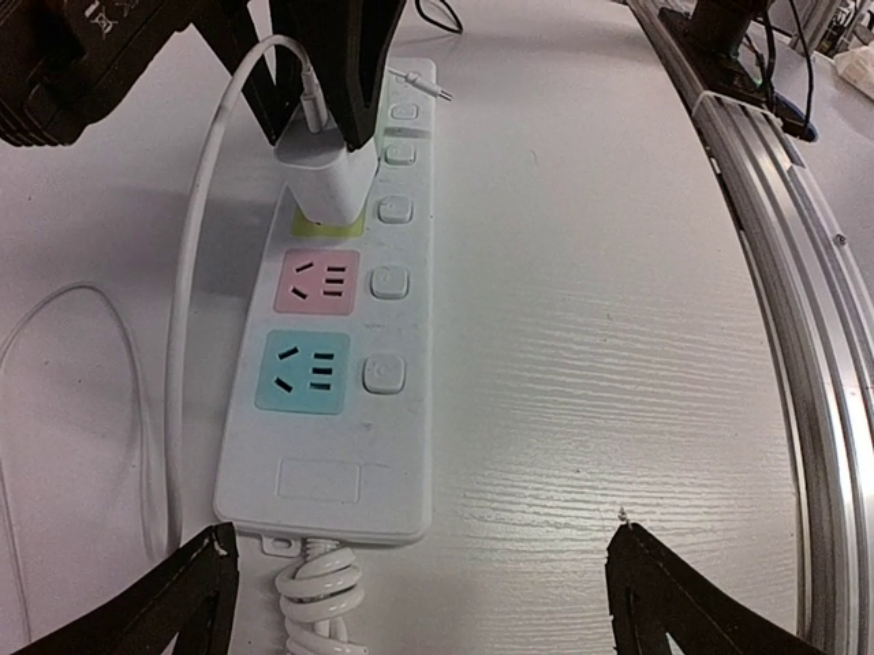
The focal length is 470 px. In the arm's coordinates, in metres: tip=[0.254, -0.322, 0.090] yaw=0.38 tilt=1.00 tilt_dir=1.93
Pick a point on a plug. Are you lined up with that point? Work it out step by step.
Plug: pixel (329, 178)
Where the gripper would land if it went straight down: (416, 569)
Error right in the picture ~ -0.033 m
Error up in the picture ~ 0.123 m
Picture right, in the arm's axes = (cos(yaw), sin(yaw)) = (cos(0.38), sin(0.38)) = (0.929, 0.371)
Picture up, in the arm's axes = (-sin(yaw), cos(yaw)) = (-0.371, 0.929)
Move = error right * picture right + error up * picture up = -0.033 * (0.929, 0.371) + 0.123 * (-0.371, 0.929) = (-0.076, 0.102) m
Goal = tip + move = (0.254, -0.322) + (-0.076, 0.102) = (0.178, -0.220) m
Distance to move = sqrt((-0.076)**2 + 0.102**2) = 0.127 m
Lined up (within 0.02 m)? 0.127 >= 0.02, so no
